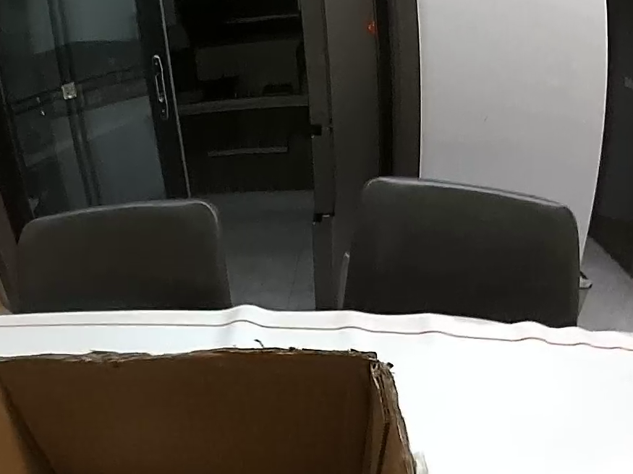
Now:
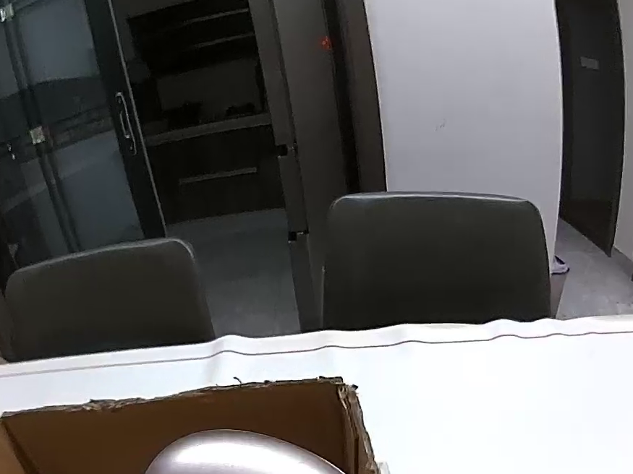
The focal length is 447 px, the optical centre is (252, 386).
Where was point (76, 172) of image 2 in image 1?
[105, 133]
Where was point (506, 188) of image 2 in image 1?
[543, 192]
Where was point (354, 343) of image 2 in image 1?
[377, 327]
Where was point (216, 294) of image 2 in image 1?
[234, 267]
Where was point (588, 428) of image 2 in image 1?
[610, 444]
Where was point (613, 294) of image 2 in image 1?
[632, 317]
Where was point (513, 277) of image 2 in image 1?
[544, 281]
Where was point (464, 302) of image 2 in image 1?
[491, 301]
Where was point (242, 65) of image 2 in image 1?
[284, 44]
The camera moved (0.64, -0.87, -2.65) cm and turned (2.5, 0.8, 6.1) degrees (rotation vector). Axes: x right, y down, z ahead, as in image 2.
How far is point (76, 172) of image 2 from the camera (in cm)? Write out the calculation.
In image 1: (105, 133)
Lens distortion: too large to triangulate
Estimated depth ~ 131.2 cm
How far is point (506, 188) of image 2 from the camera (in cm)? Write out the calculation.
In image 1: (543, 192)
Lens distortion: too large to triangulate
Estimated depth ~ 109.9 cm
